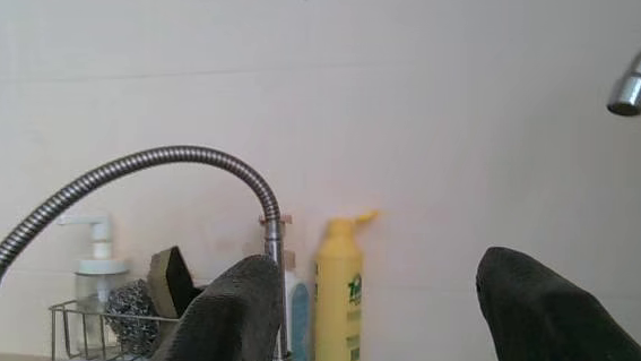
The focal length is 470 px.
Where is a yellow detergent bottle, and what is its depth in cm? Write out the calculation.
Pixel: (339, 310)
Edge pixels: (314, 302), (361, 307)
Size in the image = √((361 - 314)² + (307 - 302)²) = 47 px
Physical size ≈ 5.2 cm
Distance = focal length × physical size / size in the image = 470 × 5.2 / 47 = 52.0 cm
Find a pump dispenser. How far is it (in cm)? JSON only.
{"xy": [93, 272], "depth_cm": 52.2}
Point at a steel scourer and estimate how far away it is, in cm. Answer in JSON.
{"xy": [131, 309], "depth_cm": 50.3}
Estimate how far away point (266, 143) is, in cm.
53.5
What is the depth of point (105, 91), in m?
0.574
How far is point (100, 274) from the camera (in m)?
0.525
